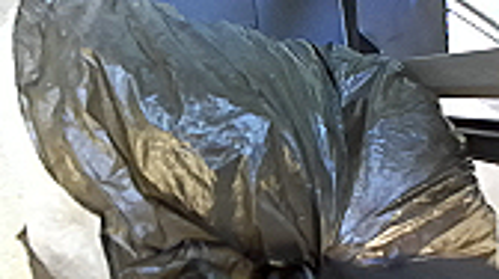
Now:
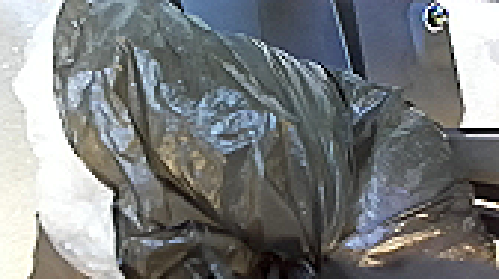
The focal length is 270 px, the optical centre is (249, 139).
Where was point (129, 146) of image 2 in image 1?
[112, 169]
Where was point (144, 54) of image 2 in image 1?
[114, 67]
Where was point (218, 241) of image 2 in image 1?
[217, 257]
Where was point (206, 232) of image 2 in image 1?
[204, 250]
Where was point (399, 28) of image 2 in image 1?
out of view
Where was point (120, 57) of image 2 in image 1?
[89, 72]
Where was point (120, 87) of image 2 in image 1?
[93, 106]
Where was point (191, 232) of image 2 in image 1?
[188, 252]
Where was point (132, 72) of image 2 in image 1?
[104, 88]
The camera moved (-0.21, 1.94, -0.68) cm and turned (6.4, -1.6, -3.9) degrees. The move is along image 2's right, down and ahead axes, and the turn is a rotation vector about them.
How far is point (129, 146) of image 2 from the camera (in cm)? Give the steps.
Match in image 1: (112, 169)
Lens distortion: small
Without the rotation = (112, 169) rotated by (-6.4, 1.6, 3.9) degrees = (116, 190)
Disparity in y = 190 - 146 = 44 px
Pixels from centre = 190 - 139 = 51 px
Depth = (focal length * move down - pixels from centre * move ahead) / disparity = (270 * 1.94 - 51 * (-0.68)) / 44 = (523.8 - (-34.68)) / 44 = 558.48 / 44 = 12.7 cm
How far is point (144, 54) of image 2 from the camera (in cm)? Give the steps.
Match in image 1: (114, 67)
Lens distortion: small
Without the rotation = (114, 67) rotated by (-6.4, 1.6, 3.9) degrees = (130, 91)
Disparity in y = 91 - 54 = 37 px
Pixels from centre = 91 - 139 = -48 px
Depth = (focal length * move down - pixels from centre * move ahead) / disparity = (270 * 1.94 - (-48) * (-0.68)) / 37 = (523.8 - 32.64) / 37 = 491.16 / 37 = 13.3 cm
